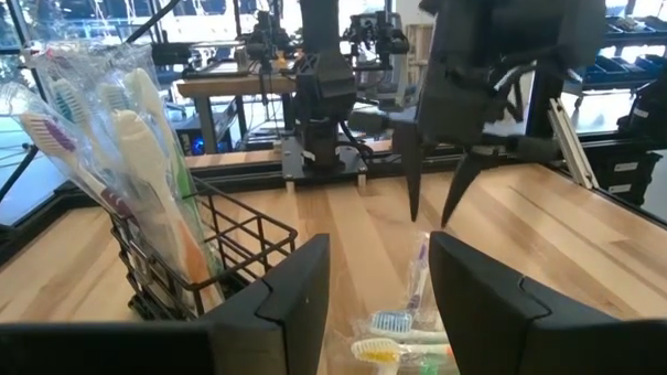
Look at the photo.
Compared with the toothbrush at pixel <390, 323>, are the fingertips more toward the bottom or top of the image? top
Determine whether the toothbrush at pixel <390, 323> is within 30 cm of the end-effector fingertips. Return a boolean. true
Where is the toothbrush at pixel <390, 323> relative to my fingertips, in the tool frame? right 1.9 cm, then down 13.3 cm, then forward 11.3 cm
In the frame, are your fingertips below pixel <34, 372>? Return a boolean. false
